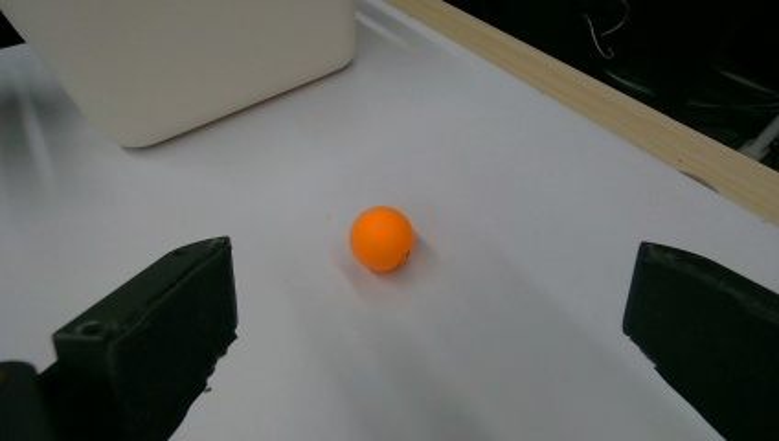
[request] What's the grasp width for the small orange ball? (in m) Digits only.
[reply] 0.037
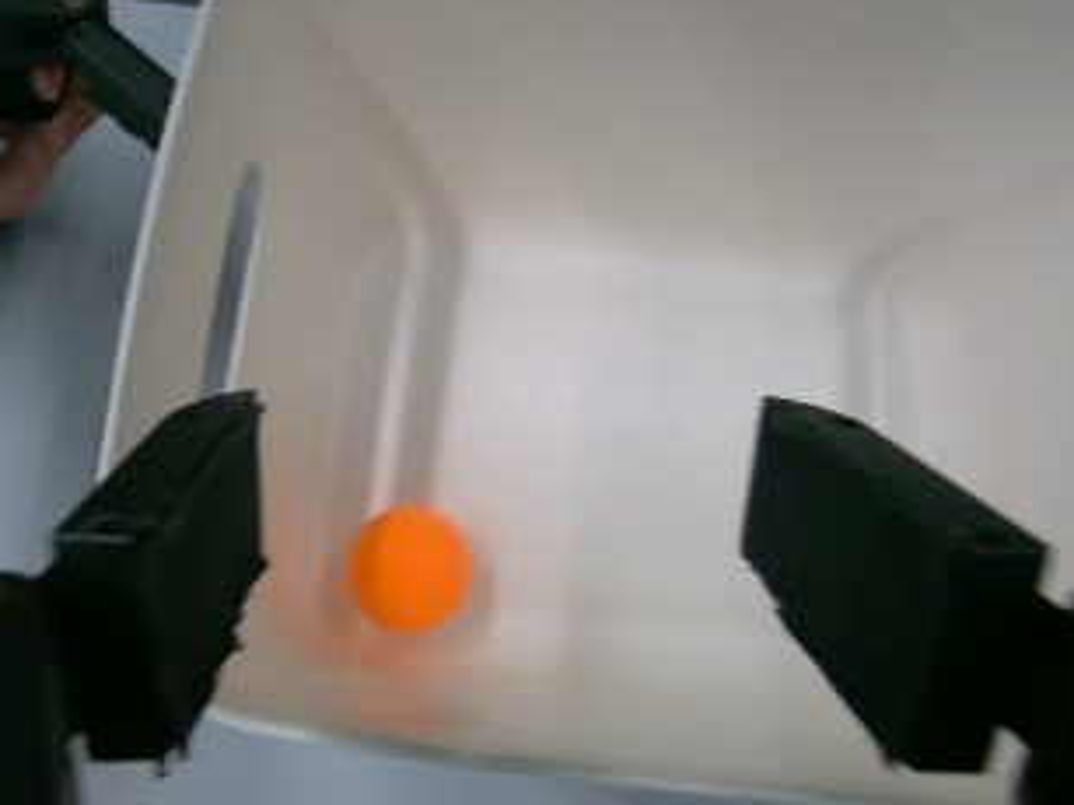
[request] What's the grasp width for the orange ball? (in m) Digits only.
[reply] 0.039
